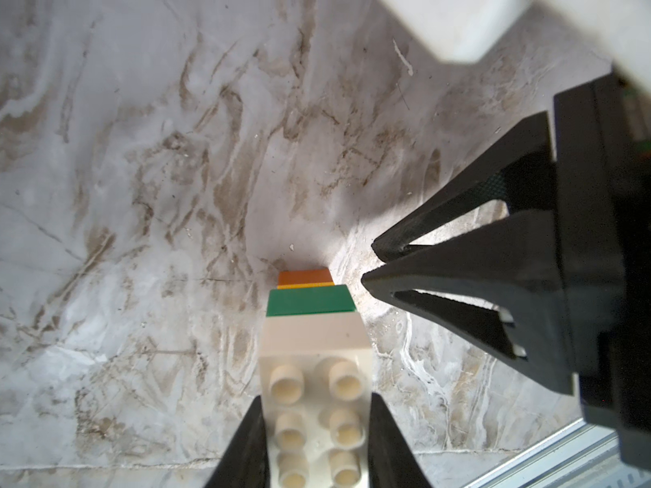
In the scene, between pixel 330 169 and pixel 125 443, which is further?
pixel 125 443

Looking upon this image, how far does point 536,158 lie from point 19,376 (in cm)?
29.0

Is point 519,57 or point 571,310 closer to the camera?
point 571,310

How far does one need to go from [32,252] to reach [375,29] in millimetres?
214

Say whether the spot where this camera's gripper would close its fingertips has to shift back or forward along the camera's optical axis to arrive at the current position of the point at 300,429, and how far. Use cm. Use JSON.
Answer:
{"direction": "back", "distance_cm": 1.8}

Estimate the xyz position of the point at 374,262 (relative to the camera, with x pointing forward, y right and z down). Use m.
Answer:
(0.175, 0.031, 0.012)

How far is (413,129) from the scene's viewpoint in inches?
6.15

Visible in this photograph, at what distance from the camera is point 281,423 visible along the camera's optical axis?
0.074 metres

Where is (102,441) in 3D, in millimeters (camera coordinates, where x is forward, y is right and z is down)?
(187, -159, 132)

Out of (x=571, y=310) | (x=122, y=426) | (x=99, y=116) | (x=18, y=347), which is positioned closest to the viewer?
(x=571, y=310)

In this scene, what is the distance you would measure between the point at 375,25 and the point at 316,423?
0.541ft

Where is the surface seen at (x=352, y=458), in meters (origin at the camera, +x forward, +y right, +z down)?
(0.078, 0.008, 0.059)

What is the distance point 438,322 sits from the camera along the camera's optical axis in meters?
0.118

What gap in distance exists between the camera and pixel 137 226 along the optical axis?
0.496 feet

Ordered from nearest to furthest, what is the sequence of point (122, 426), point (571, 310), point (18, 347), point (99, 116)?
1. point (571, 310)
2. point (99, 116)
3. point (18, 347)
4. point (122, 426)

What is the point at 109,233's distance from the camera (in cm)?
15.0

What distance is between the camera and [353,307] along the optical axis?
94 mm

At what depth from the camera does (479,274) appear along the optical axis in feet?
0.245

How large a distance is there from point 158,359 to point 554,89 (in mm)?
283

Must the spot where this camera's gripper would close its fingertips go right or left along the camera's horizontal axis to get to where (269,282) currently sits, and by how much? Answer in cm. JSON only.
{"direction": "left", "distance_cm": 3.3}

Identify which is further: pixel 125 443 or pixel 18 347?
pixel 125 443

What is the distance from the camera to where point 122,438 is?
7.40 inches

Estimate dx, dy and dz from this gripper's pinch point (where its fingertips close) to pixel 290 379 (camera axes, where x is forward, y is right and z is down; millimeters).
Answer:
(-21, -7, -20)

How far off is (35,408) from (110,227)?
13.5cm

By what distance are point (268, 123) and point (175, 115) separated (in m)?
0.046

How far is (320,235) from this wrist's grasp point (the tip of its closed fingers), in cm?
9.3

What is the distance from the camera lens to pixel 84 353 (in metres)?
0.167
